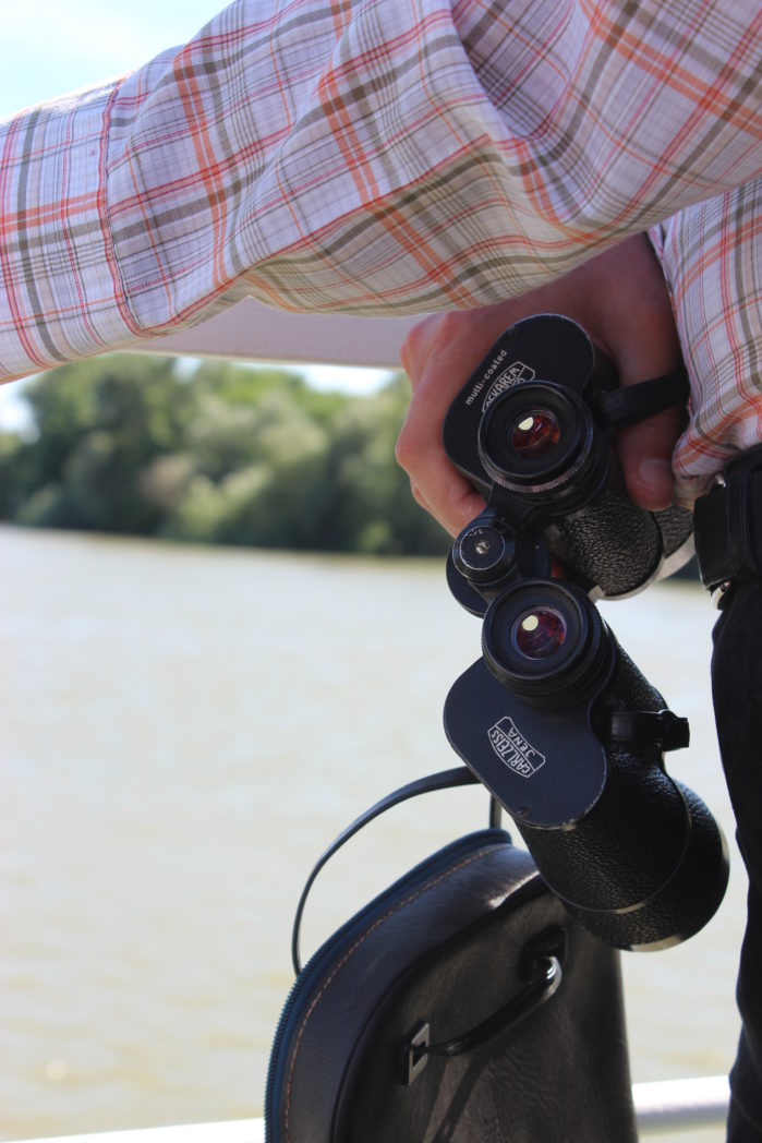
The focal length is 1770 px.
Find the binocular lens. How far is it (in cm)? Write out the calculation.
Position in the image: (546, 641)
Edges: (491, 603), (600, 676)
Apparent span = sqrt((600 - 491)^2 + (676 - 603)^2) = 131 px
Actual span ≈ 4.0 cm
Distance from the camera = focal length * actual span / apparent span = 1770 * 4.0 / 131 = 54.0 cm
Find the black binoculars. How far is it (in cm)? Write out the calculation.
Position in the image: (564, 648)
Edges: (518, 324), (627, 946)
Apparent span = sqrt((627 - 518)^2 + (946 - 324)^2) = 631 px
Actual span ≈ 19.7 cm
Distance from the camera = focal length * actual span / apparent span = 1770 * 19.7 / 631 = 55.3 cm
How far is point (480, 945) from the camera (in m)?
0.574
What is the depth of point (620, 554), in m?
0.587
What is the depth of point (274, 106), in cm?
52.0
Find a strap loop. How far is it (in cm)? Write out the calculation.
Position in the image: (504, 1017)
Edges: (402, 1078), (565, 954)
Apparent span = sqrt((565 - 402)^2 + (1078 - 954)^2) = 205 px
Actual span ≈ 6.7 cm
Distance from the camera = focal length * actual span / apparent span = 1770 * 6.7 / 205 = 57.8 cm
